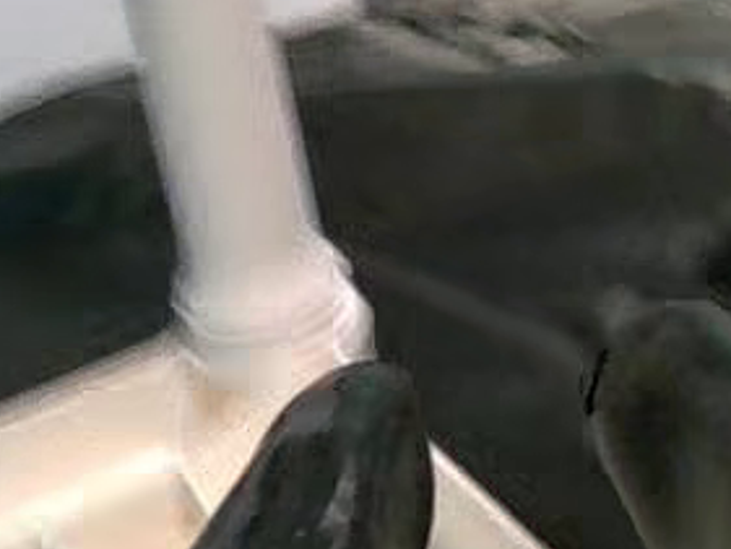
Looking at this photo, is the surface at 362,446 or the surface at 149,422 farther from where the picture was taken? Reply in plain English.
My answer is the surface at 149,422.

What's the distance from my viewpoint to the surface at 693,420? Reply in plain English.
About 3.2 inches.

Are the camera and the surface at 407,537 separated by more than 2 inches? True or false?
true

